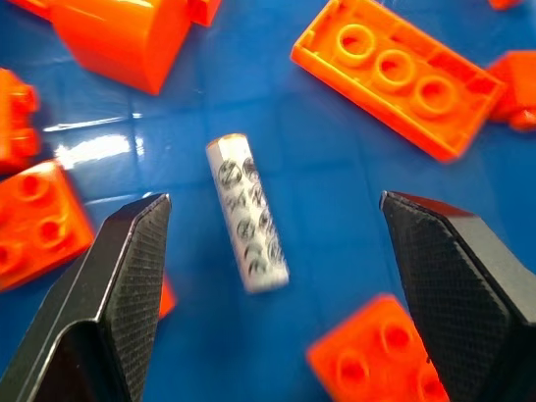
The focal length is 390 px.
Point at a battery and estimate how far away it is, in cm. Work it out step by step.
Pixel: (247, 212)
Edges: (226, 136), (269, 289)
Apparent size = √((269 - 226)² + (289 - 136)²) = 159 px
Actual size ≈ 4.9 cm
Depth = focal length × actual size / apparent size = 390 × 4.9 / 159 = 12.0 cm
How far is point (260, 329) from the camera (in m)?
0.120
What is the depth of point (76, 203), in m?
0.120
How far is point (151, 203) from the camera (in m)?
0.091
